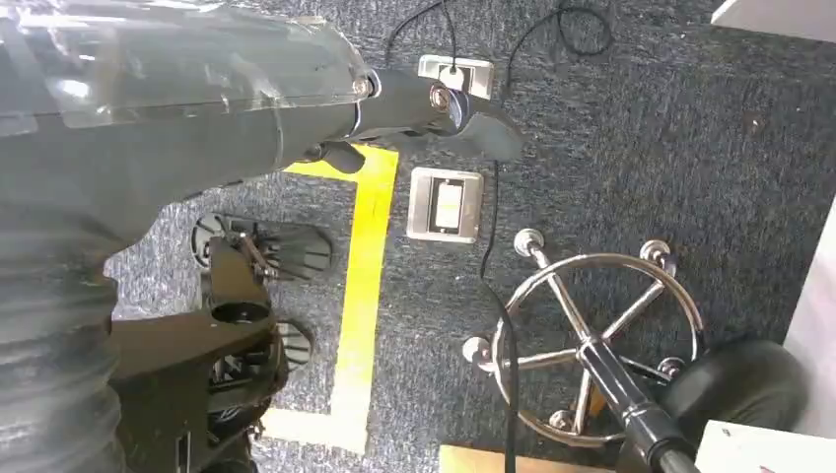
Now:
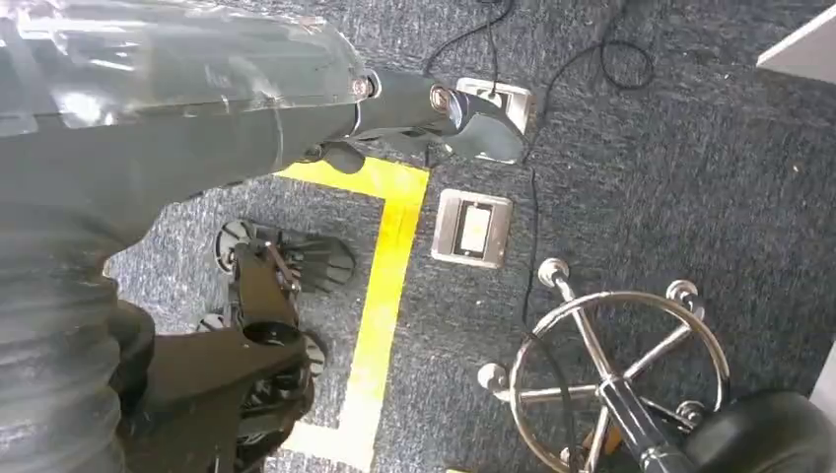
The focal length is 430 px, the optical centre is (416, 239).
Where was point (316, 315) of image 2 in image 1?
[299, 304]
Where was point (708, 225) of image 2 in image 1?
[675, 184]
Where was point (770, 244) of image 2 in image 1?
[736, 199]
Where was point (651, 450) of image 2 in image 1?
[631, 408]
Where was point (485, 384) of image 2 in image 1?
[470, 358]
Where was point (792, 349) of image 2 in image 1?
[763, 299]
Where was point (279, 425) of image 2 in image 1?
[251, 399]
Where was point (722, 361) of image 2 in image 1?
[695, 315]
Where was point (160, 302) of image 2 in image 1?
[141, 303]
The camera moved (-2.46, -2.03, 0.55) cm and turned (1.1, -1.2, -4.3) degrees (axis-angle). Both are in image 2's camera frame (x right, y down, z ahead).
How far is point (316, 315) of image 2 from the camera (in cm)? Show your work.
Match in image 1: (299, 304)
Lens distortion: small
Without the rotation = (299, 304) rotated by (-1.1, 1.2, 4.3) degrees = (303, 303)
Shift in x = 303 - 316 = -13 px
Pixels from centre = 303 - 416 = -113 px
Depth = (focal length * move right - pixels from centre * move ahead) / shift = (430 * (-2.46) - (-113) * 0.55) / (-13) = (-1057.8 - (-62.15)) / (-13) = -995.65 / (-13) = 76.6 cm
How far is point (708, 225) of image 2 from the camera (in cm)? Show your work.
Match in image 1: (675, 184)
Lens distortion: small
Without the rotation = (675, 184) rotated by (-1.1, 1.2, 4.3) degrees = (690, 212)
Shift in x = 690 - 708 = -18 px
Pixels from centre = 690 - 416 = 274 px
Depth = (focal length * move right - pixels from centre * move ahead) / shift = (430 * (-2.46) - 274 * 0.55) / (-18) = (-1057.8 - 150.7) / (-18) = -1208.5 / (-18) = 67.1 cm
